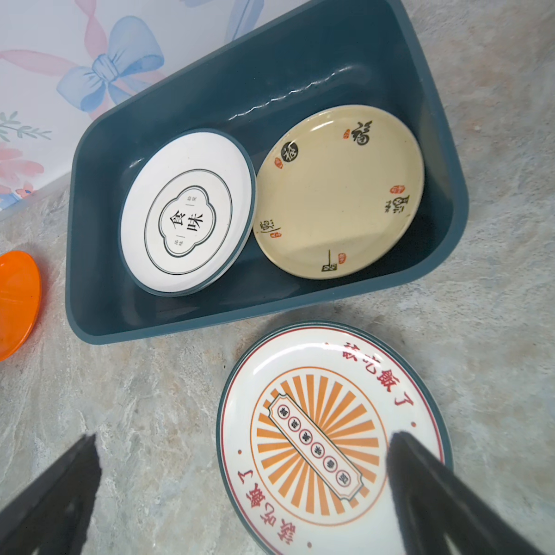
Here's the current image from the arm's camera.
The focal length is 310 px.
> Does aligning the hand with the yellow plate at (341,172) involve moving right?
Yes
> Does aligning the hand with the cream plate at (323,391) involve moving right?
Yes
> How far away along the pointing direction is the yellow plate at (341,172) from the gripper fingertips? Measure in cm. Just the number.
23.3
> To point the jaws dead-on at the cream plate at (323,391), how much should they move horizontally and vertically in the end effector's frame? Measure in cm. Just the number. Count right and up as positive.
(7.7, -11.4)
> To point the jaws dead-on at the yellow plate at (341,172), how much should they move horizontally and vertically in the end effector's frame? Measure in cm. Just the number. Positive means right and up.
(10.0, 4.0)
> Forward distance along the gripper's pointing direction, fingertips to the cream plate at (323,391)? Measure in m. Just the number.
0.134
